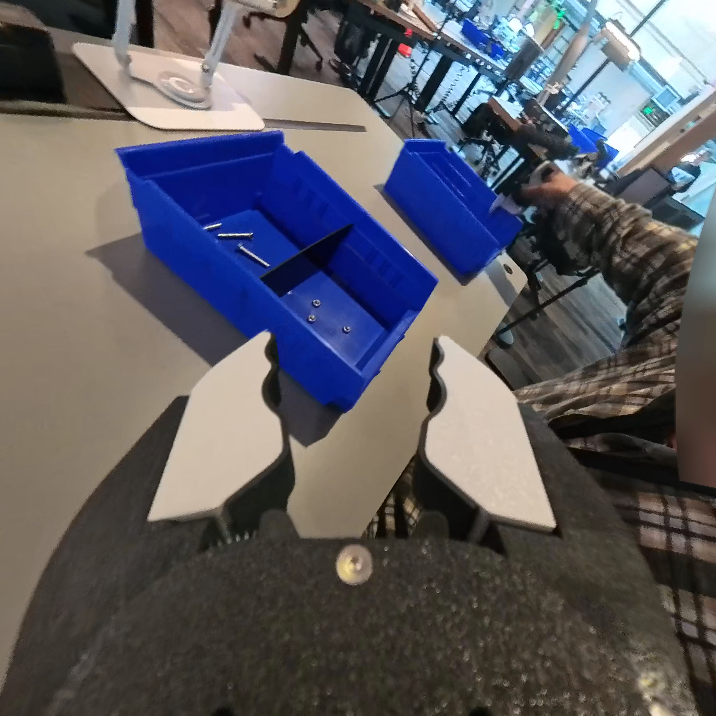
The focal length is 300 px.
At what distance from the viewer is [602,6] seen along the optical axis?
4113 millimetres

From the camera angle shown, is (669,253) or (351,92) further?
(351,92)

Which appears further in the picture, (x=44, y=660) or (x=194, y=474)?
(x=194, y=474)

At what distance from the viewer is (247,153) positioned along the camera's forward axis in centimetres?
36.1

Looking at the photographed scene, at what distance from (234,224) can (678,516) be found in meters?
0.549

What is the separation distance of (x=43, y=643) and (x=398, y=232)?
25.84 inches

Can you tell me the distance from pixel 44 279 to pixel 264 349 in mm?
298

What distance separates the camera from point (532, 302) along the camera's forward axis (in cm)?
268.0

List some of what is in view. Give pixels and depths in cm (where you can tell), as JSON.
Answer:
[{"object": "dark divider", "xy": [310, 257]}, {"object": "grey table", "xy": [77, 310], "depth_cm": 26.8}, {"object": "large blue bin", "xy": [201, 248], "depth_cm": 26.6}]

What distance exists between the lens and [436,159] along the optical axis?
722mm

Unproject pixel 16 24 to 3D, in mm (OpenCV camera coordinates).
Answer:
(-350, -341, 307)

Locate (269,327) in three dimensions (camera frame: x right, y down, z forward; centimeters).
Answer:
(-8.5, -2.9, 28.9)

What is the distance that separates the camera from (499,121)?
166.7 cm

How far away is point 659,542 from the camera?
0.769 ft

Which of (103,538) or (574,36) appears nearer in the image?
(103,538)

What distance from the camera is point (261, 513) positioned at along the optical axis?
0.069 meters

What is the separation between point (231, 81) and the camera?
0.576 metres

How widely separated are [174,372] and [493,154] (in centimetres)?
490.8
